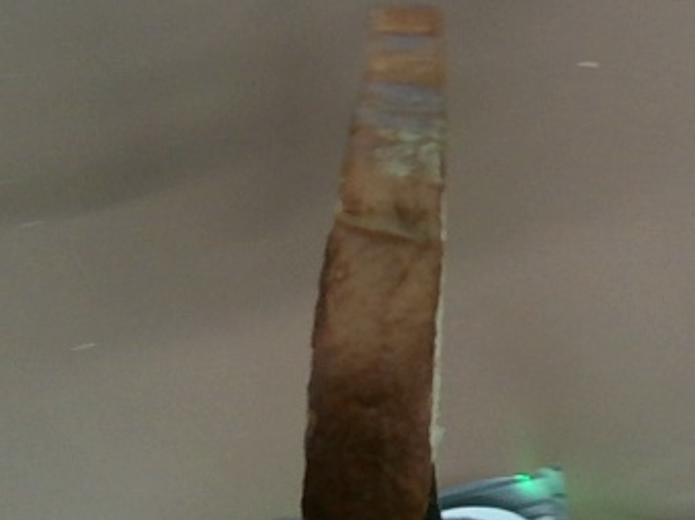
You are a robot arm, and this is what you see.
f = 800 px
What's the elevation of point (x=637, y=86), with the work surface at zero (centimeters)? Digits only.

0.0

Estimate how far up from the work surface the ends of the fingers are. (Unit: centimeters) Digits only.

32.5

